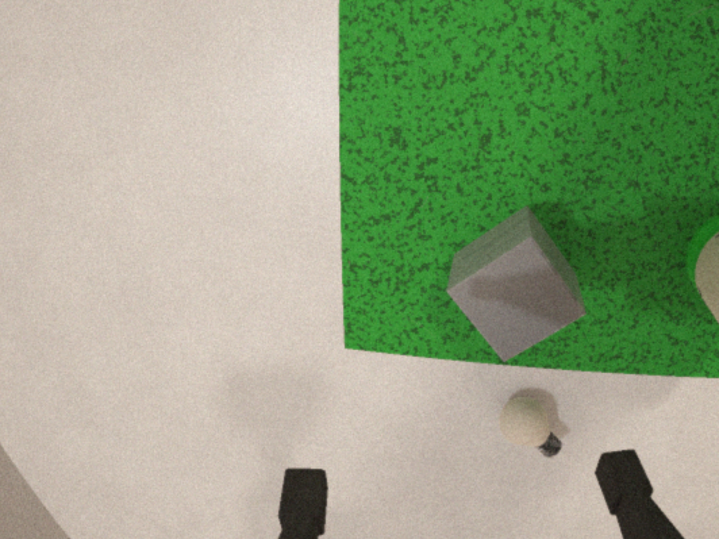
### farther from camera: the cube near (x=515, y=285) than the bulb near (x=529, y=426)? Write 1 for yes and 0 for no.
0

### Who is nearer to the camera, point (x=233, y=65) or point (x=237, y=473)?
point (x=233, y=65)

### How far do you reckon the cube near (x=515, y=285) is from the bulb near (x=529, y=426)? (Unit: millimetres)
88

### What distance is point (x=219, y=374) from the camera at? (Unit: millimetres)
319

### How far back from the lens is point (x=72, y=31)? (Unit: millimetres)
251

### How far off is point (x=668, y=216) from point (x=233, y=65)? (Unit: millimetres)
211

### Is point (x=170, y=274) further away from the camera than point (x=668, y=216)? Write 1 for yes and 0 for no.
1

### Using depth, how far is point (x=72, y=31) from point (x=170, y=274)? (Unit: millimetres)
147

